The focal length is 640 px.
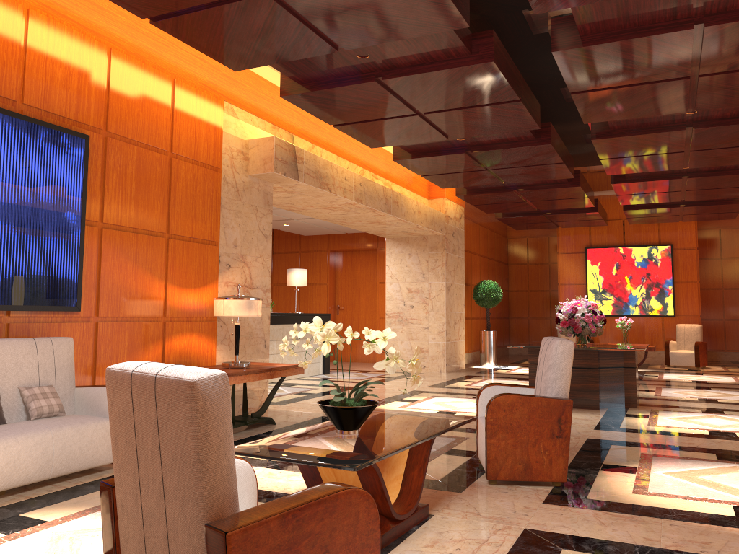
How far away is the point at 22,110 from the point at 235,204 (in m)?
2.70

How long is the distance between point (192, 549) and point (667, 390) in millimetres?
9630

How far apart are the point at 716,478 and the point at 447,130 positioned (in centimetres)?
454

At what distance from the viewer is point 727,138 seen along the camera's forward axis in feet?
25.5

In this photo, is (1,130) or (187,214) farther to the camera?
(187,214)

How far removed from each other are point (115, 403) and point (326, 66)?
4.45 m

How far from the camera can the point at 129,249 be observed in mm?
5716

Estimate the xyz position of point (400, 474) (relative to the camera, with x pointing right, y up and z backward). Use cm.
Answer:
(18, -125, -359)

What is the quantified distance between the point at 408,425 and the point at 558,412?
118cm

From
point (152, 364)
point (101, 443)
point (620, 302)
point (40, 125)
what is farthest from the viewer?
point (620, 302)

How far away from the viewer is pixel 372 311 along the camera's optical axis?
1521cm

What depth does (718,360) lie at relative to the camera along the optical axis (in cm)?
1666

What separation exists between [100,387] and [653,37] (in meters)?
4.96

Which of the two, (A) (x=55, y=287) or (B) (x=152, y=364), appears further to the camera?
(A) (x=55, y=287)

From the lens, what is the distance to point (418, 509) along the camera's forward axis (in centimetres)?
346

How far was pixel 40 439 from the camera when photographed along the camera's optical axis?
4.03 metres

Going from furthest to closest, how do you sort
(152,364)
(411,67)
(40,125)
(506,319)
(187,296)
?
(506,319) > (187,296) > (411,67) > (40,125) > (152,364)

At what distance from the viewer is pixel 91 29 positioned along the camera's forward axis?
17.9ft

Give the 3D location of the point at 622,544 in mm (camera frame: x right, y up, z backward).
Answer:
(1245, -1442, -3148)

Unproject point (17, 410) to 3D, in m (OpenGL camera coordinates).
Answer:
(-2.38, -1.07, -4.32)

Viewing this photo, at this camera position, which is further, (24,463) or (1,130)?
(1,130)

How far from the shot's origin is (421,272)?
511 inches

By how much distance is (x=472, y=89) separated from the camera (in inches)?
242
